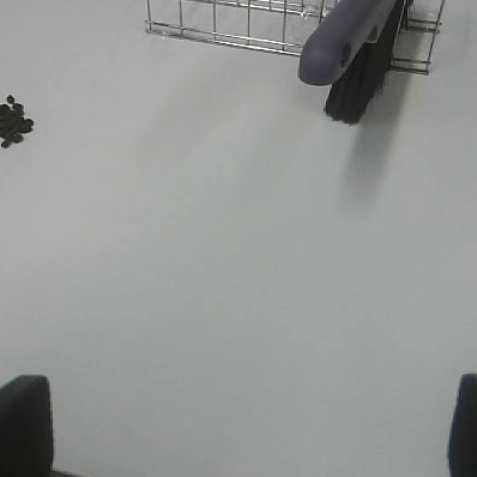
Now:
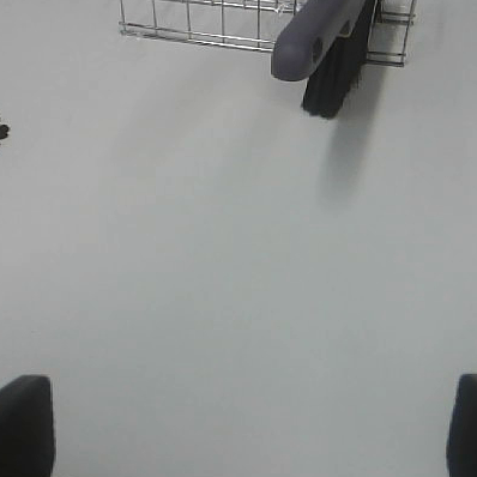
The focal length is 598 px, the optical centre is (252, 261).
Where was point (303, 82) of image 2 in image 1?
[328, 86]
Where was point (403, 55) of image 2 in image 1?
[428, 63]
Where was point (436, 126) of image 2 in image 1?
[460, 135]
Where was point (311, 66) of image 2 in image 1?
[338, 71]
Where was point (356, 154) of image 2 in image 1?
[378, 160]
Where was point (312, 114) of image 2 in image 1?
[335, 119]
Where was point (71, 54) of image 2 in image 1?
[97, 51]
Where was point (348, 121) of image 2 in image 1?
[370, 127]
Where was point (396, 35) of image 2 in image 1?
[421, 42]
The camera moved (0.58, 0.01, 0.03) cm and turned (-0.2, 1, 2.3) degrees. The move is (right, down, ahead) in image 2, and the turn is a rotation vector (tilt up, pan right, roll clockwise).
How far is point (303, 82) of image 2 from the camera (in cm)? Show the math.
In image 1: (328, 86)
Lens distortion: small
With the camera's turn undone = (328, 86) rotated by (0.2, -1, -2.3) degrees = (310, 81)
Parallax in x = 310 - 303 = 7 px, too small to triangulate
Depth ≈ 55.9 cm
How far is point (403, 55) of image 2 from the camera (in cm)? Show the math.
In image 1: (428, 63)
Lens distortion: small
With the camera's turn undone = (428, 63) rotated by (0.2, -1, -2.3) degrees = (409, 55)
Parallax in x = 409 - 403 = 6 px, too small to triangulate
Depth ≈ 58.5 cm
